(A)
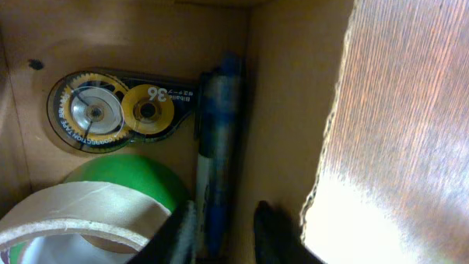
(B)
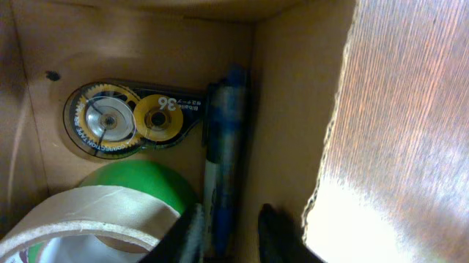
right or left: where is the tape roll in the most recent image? Left.
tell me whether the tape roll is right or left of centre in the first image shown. Left.
